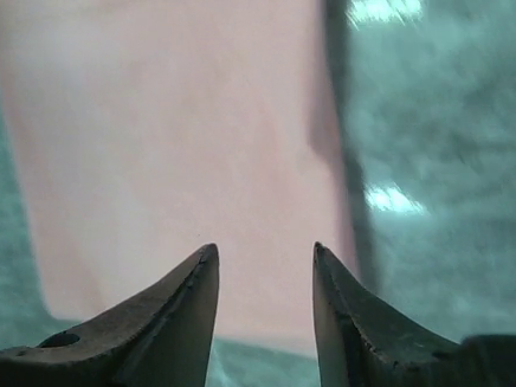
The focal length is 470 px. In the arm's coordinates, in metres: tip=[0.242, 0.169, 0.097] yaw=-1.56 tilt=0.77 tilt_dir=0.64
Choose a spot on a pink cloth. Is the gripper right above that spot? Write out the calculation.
Pink cloth: pixel (156, 42)
Spot straight below the gripper: (358, 196)
Error right in the picture ≈ -0.115 m
Error up in the picture ≈ 0.071 m
Picture right, in the arm's axes = (cos(yaw), sin(yaw)) = (cos(-1.56), sin(-1.56)) = (0.011, -1.000)
Picture up, in the arm's axes = (-sin(yaw), cos(yaw)) = (1.000, 0.011)
Move = error right · picture right + error up · picture up = -0.115 · (0.011, -1.000) + 0.071 · (1.000, 0.011) = (0.070, 0.116) m
New position = tip + move = (0.242, 0.169) + (0.070, 0.116) = (0.312, 0.285) m
Length of the move = √(0.070² + 0.116²) = 0.135 m
Lined up (within 0.02 m)? 0.135 ≥ 0.02, so no
